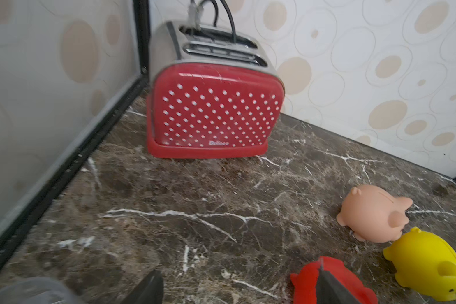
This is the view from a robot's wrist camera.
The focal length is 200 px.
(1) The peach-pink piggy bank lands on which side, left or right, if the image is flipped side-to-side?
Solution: Left.
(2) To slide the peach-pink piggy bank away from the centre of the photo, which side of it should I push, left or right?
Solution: Left.
